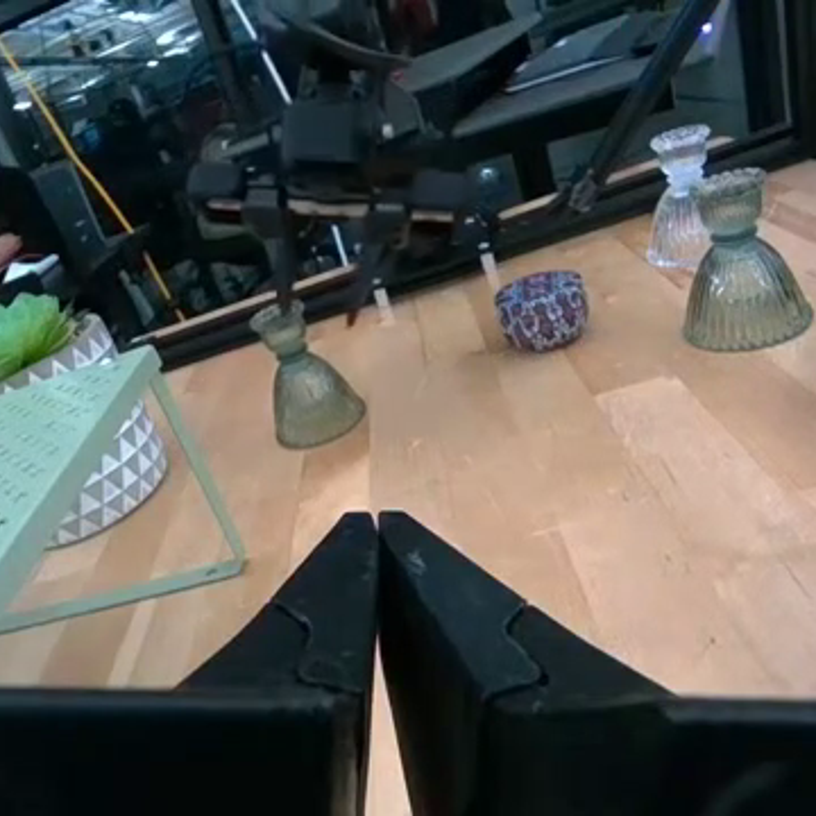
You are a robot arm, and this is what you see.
> Edge to edge, how wide is the purple holder?
A: 4 in B: 1 in C: 2 in
C
> Estimate the real-world distance between the purple holder at pixel column 545, row 298 and the white patterned pot at pixel column 130, row 472.
A: 9 in B: 18 in C: 13 in
C
